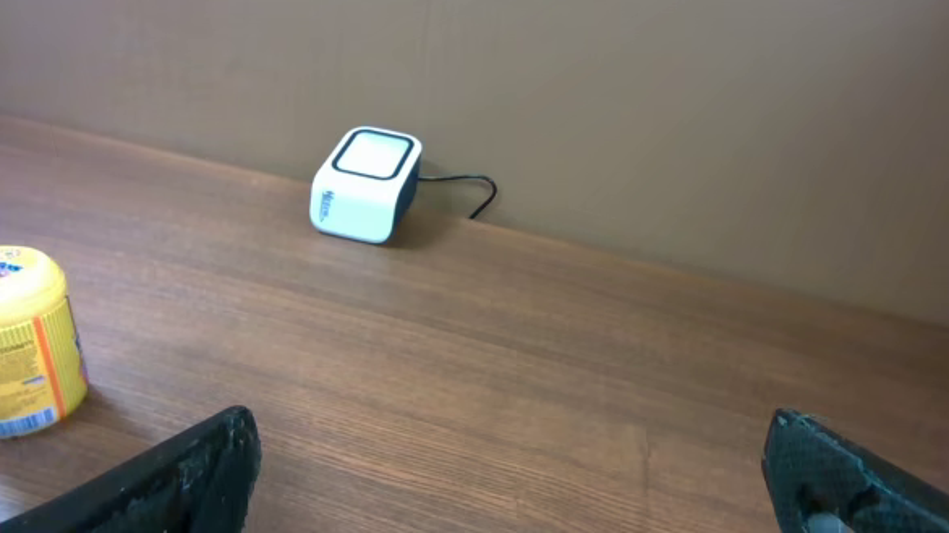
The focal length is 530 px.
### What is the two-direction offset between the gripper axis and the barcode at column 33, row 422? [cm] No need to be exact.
26 cm left, then 13 cm down

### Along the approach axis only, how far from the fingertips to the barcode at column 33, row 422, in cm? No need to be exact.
around 14 cm

